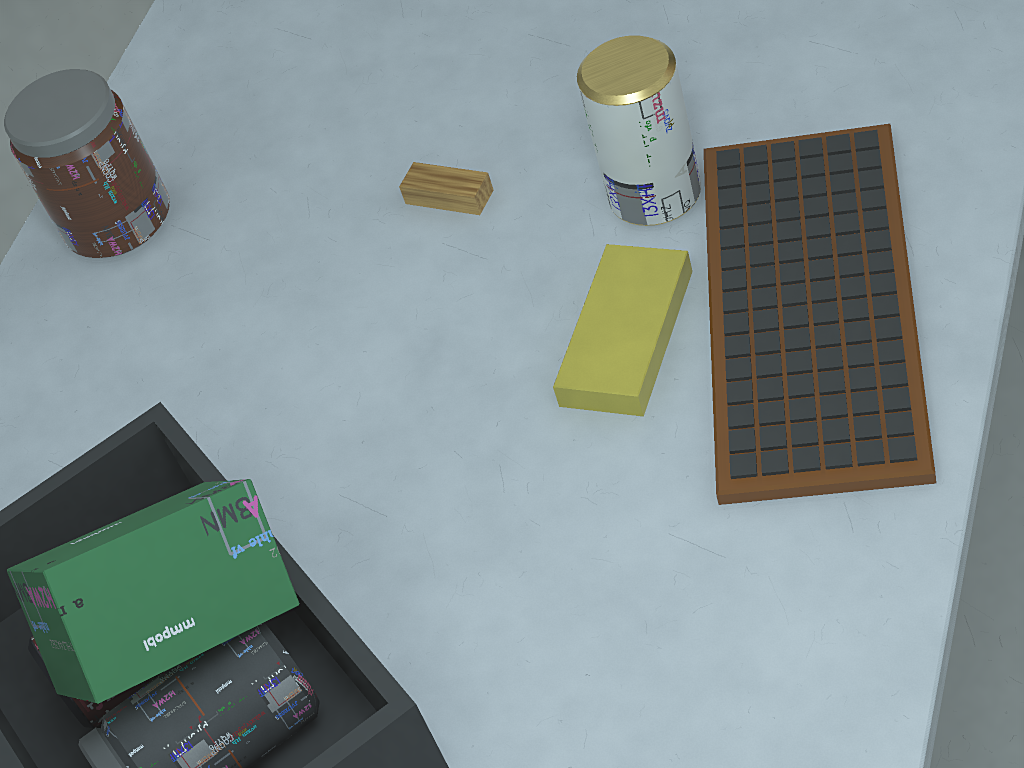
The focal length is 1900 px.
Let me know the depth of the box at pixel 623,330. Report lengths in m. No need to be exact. Around 1.2 meters.
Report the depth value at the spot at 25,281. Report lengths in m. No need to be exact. 1.4 meters from the camera.
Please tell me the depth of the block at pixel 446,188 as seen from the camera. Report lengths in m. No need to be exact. That's 1.4 meters.
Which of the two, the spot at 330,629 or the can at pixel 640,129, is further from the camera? The farther one is the can at pixel 640,129.
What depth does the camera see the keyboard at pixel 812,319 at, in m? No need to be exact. 1.2 meters from the camera.
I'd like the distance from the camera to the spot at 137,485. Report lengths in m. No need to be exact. 1.2 meters, roughly.
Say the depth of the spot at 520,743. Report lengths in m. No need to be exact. Looks like 1.1 meters.
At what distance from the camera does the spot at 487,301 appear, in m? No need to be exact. 1.3 meters or so.
